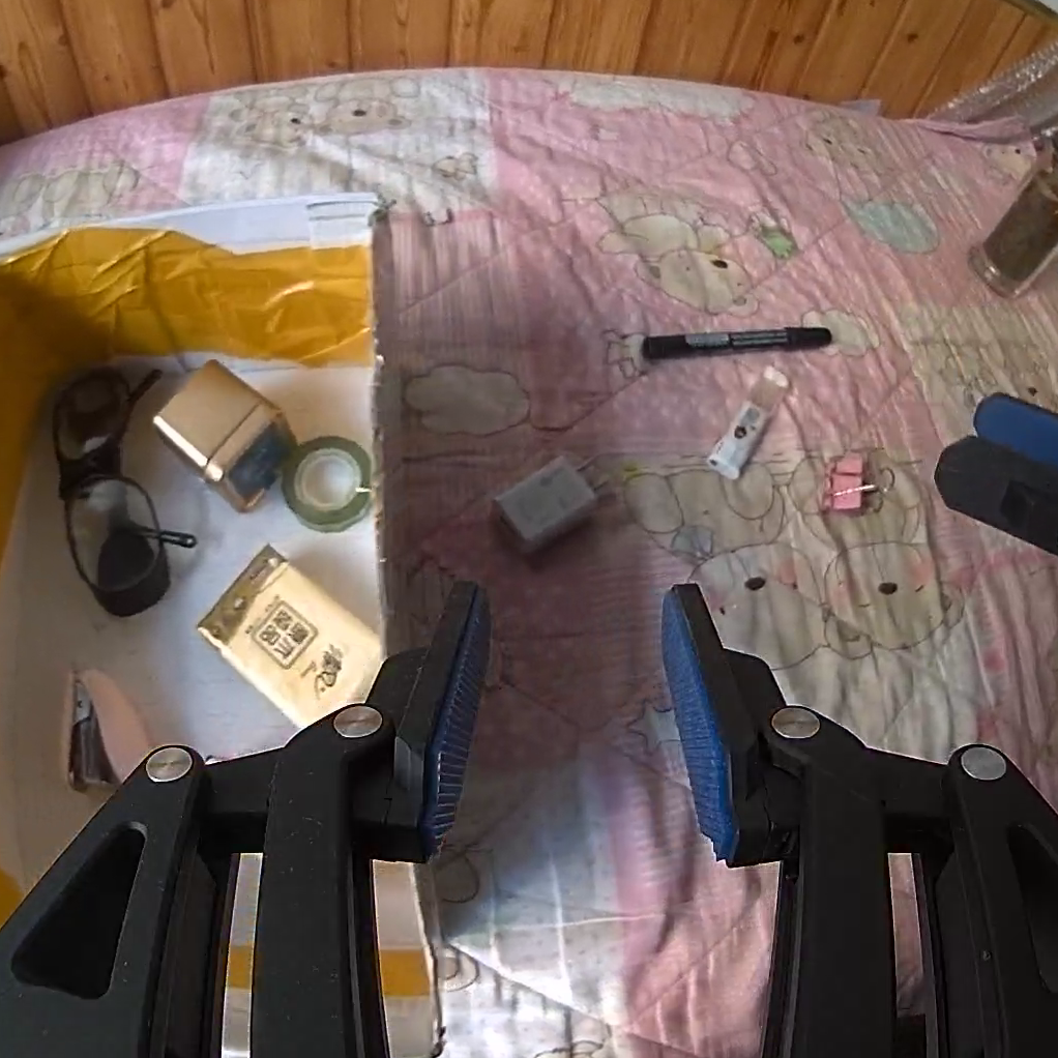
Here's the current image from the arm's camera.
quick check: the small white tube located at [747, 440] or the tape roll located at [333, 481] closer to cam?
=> The closer one is the tape roll.
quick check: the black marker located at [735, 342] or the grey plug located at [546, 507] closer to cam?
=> The closer one is the grey plug.
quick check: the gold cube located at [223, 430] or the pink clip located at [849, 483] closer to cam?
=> The closer one is the gold cube.
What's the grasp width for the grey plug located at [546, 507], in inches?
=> Somewhere near 1.3 in.
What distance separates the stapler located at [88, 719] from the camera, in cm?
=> 20.3 cm, roughly.
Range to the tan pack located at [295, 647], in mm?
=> I'd say 238 mm.
